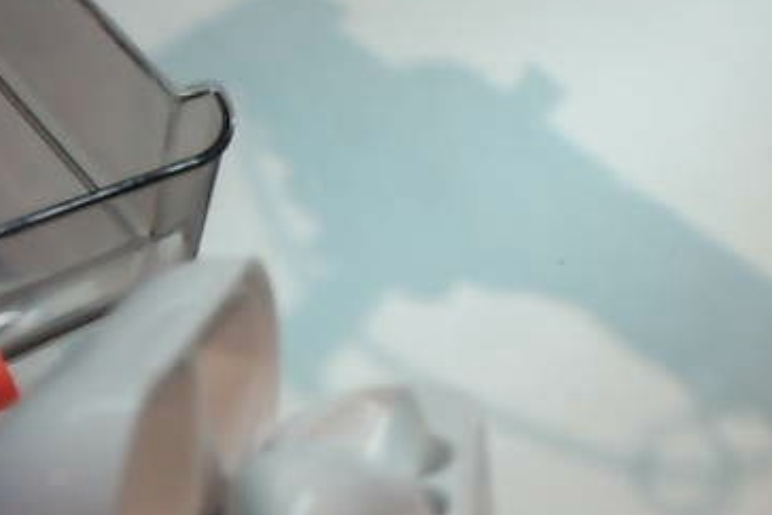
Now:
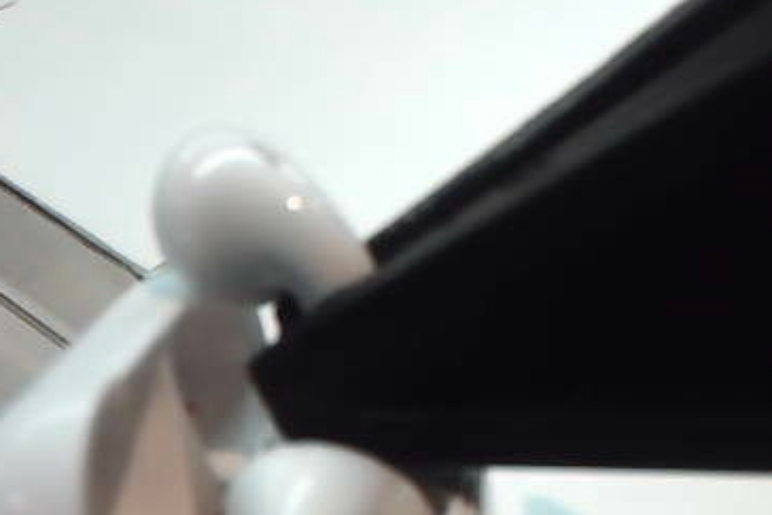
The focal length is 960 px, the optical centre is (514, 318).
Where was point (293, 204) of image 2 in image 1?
moved
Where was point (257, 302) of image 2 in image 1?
moved
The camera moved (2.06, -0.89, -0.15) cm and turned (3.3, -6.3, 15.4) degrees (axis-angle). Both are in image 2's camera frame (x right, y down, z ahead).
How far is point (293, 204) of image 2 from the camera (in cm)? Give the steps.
In image 1: it moved, so can't triangulate
Depth by eye: about 7.6 cm
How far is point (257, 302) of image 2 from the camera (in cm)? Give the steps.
In image 1: it moved, so can't triangulate
Depth by eye: about 8.0 cm
